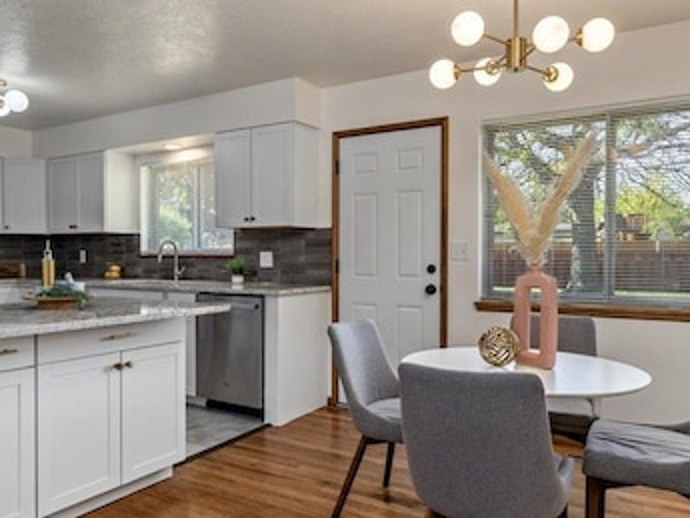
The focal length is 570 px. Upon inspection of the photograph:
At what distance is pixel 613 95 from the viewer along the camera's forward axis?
3.27 meters

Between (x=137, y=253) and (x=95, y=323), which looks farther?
(x=137, y=253)

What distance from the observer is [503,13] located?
2.98 m

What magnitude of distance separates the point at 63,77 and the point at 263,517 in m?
3.27

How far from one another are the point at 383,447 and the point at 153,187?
139 inches

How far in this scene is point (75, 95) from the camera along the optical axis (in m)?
4.45

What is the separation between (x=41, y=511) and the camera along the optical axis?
2290 mm

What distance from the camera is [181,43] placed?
3354 millimetres

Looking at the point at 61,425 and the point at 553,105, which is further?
the point at 553,105

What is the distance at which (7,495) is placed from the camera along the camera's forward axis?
7.12ft

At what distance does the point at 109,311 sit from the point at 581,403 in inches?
93.9

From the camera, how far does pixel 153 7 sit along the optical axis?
2.87 m

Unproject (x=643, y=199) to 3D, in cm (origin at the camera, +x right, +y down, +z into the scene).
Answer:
(170, -35, 324)

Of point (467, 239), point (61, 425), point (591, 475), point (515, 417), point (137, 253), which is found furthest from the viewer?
point (137, 253)

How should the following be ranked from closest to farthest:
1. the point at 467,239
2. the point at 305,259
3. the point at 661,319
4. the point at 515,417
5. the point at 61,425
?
the point at 515,417, the point at 61,425, the point at 661,319, the point at 467,239, the point at 305,259

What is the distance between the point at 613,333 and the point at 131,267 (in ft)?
14.3

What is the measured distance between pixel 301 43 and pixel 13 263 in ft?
13.8

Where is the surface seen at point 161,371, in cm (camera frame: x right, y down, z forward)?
(-90, 55, 279)

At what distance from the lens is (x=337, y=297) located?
14.2 ft

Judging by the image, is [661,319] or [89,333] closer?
[89,333]

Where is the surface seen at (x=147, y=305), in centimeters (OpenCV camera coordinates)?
(-97, 22, 278)

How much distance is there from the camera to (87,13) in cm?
292

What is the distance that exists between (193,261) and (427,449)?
3932mm
